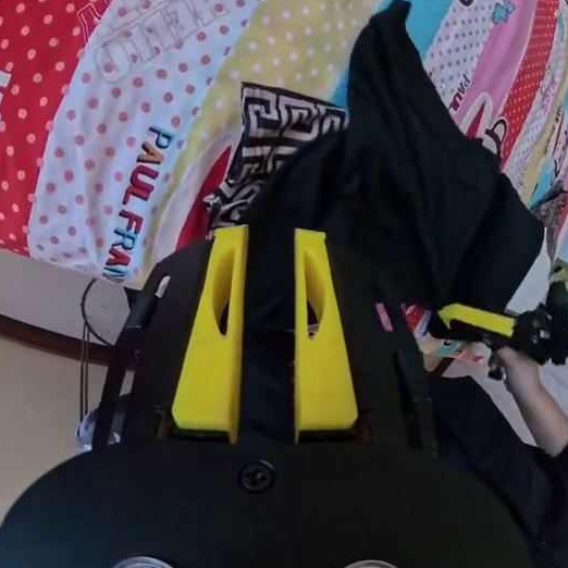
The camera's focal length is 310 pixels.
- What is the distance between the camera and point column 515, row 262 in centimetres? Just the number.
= 54.0
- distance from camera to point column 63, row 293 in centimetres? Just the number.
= 96.5
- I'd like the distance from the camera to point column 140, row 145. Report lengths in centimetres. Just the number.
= 23.3
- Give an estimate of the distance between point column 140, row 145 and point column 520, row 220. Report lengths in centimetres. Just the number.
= 66.0
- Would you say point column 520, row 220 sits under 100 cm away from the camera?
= yes
